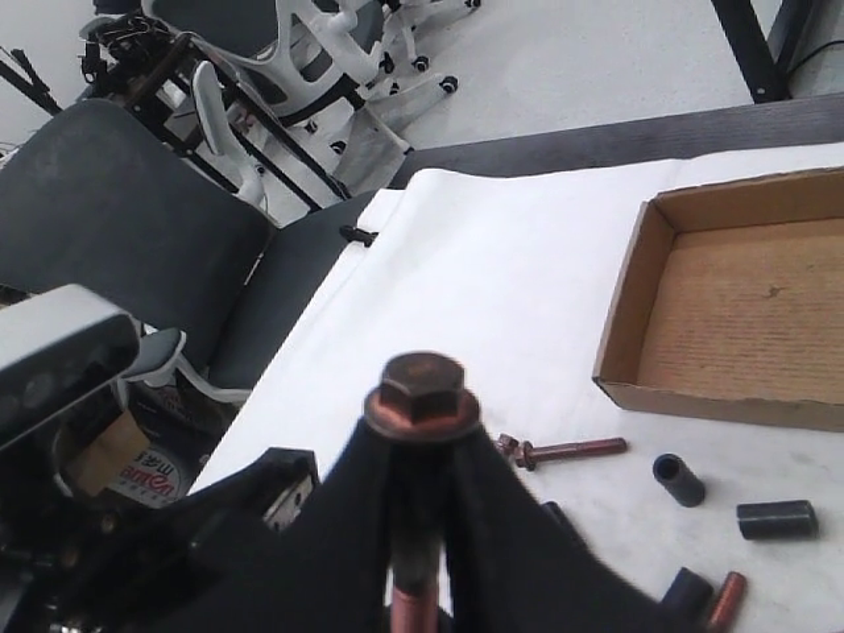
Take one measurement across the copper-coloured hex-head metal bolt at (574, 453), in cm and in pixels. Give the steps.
True span ≈ 7.0 cm
Edge pixels: (514, 456), (621, 452)
Span in pixels = sqrt((621 - 514)^2 + (456 - 452)^2) = 107 px
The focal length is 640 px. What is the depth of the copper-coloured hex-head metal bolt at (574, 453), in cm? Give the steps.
Distance = focal length * true span / span in pixels = 640 * 7.0 / 107 = 41.9 cm
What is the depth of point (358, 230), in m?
0.788
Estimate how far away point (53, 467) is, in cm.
18.4
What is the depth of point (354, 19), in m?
2.190
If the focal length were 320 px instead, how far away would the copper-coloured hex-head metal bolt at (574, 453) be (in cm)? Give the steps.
Distance = focal length * true span / span in pixels = 320 * 7.0 / 107 = 20.9 cm
